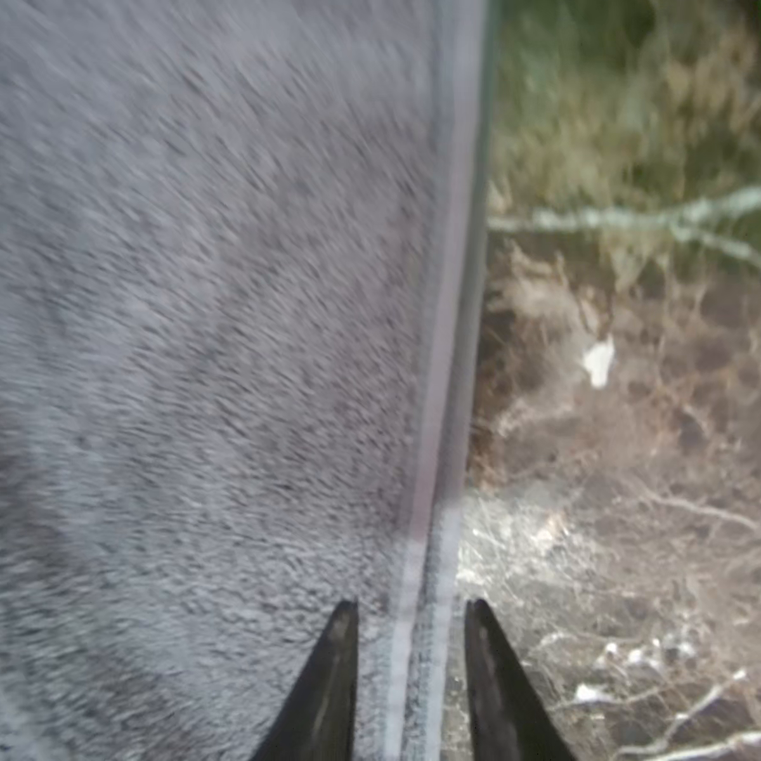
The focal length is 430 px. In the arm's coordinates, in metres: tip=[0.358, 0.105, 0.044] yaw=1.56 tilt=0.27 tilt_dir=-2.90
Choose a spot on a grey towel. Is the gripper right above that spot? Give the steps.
Grey towel: pixel (140, 305)
Going straight down, the gripper lands at: (411, 540)
Error right in the image ≈ -0.067 m
Error up in the image ≈ 0.064 m
Image right, in the arm's axes = (cos(yaw), sin(yaw)) = (cos(1.56), sin(1.56)) = (0.011, 1.000)
Image up, in the arm's axes = (-sin(yaw), cos(yaw)) = (-1.000, 0.011)
Move = error right × image right + error up × image up = -0.067 × (0.011, 1.000) + 0.064 × (-1.000, 0.011) = (-0.065, -0.066) m
Target = tip + move = (0.358, 0.105) + (-0.065, -0.066) = (0.293, 0.039) m
Distance to move = √((-0.065)² + (-0.066)²) = 0.093 m
Lined up (within 0.02 m)? 0.093 ≥ 0.02, so no
